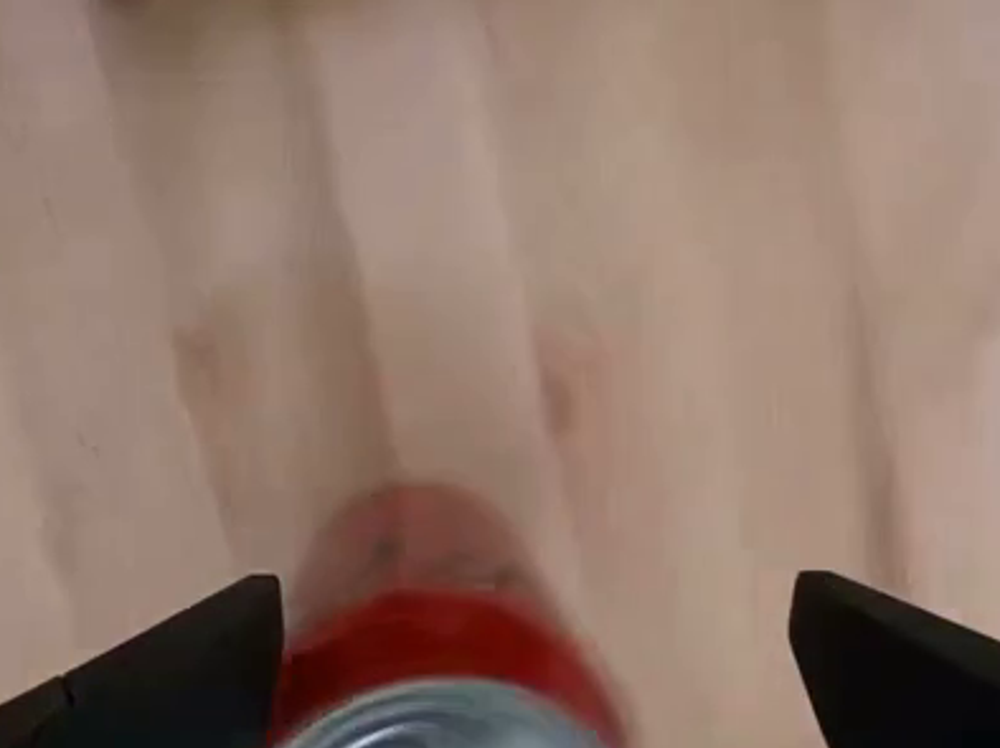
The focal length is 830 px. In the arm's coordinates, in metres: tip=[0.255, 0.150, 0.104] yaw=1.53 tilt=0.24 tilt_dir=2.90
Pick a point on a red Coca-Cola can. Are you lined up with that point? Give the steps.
Red Coca-Cola can: at (427, 739)
Where the gripper would land: (487, 477)
Error right in the image ~ -0.016 m
Error up in the image ~ -0.019 m
Image right, in the arm's axes = (cos(yaw), sin(yaw)) = (cos(1.53), sin(1.53)) = (0.041, 0.999)
Image up, in the arm's axes = (-sin(yaw), cos(yaw)) = (-0.999, 0.041)
Move = error right * image right + error up * image up = -0.016 * (0.041, 0.999) + (-0.019) * (-0.999, 0.041) = (0.018, -0.017) m
Target = tip + move = (0.255, 0.150) + (0.018, -0.017) = (0.273, 0.133) m
Distance to move = sqrt(0.018**2 + (-0.017)**2) = 0.025 m
Lined up (within 0.02 m)? 0.025 >= 0.02, so no
